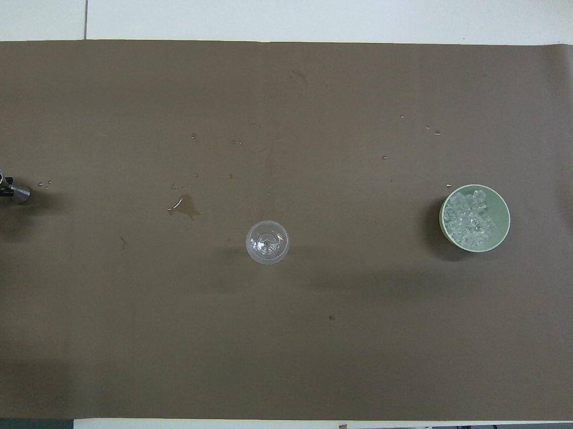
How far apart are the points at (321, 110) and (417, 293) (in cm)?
43.4
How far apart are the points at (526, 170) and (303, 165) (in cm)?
47.8
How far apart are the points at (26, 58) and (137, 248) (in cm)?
48.8
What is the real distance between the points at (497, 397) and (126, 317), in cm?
76.4
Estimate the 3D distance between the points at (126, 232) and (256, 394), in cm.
42.2
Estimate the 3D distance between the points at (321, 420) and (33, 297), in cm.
63.5
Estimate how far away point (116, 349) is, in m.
0.824
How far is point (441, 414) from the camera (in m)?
0.813
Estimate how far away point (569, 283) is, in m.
0.844
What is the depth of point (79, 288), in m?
0.837
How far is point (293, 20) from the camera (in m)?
0.911
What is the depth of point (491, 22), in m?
0.913
